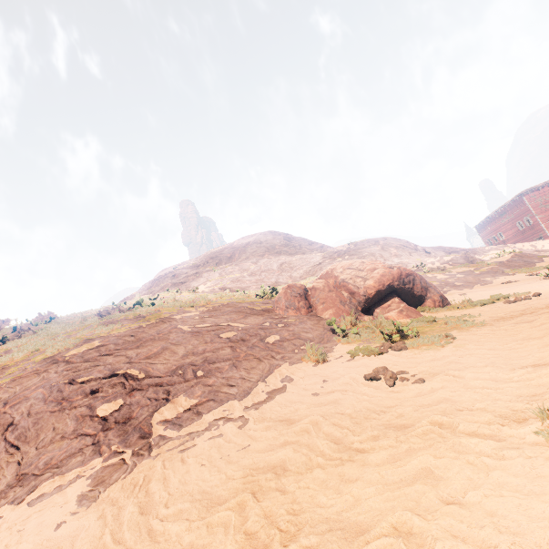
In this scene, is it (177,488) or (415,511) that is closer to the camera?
(415,511)

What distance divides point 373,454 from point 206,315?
709 centimetres

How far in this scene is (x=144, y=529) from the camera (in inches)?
101

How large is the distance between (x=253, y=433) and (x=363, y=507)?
193cm

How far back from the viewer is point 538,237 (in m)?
51.1

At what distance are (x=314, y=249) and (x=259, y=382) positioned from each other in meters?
41.0

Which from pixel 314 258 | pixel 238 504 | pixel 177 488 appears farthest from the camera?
pixel 314 258

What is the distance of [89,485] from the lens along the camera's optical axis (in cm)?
339

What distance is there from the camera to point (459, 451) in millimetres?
2354

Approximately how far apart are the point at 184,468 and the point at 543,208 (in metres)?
67.2

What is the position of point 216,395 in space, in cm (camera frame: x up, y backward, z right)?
(-207, -494, -100)

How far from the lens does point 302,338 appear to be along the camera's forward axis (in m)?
7.38

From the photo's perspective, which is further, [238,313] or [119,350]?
[238,313]

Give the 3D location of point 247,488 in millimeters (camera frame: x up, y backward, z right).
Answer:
(-2032, -2759, -262)

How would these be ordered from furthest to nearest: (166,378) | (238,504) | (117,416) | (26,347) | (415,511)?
(26,347) → (166,378) → (117,416) → (238,504) → (415,511)

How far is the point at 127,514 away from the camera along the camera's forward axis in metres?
2.77

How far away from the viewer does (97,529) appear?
2.66 metres

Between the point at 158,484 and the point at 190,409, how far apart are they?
5.05 feet

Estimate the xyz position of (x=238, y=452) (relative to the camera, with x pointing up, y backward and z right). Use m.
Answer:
(-2.08, -3.39, -0.43)

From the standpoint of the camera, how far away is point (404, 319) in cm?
840

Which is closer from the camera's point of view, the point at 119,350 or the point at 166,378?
the point at 166,378

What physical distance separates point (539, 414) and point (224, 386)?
4.26 meters

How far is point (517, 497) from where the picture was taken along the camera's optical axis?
166cm
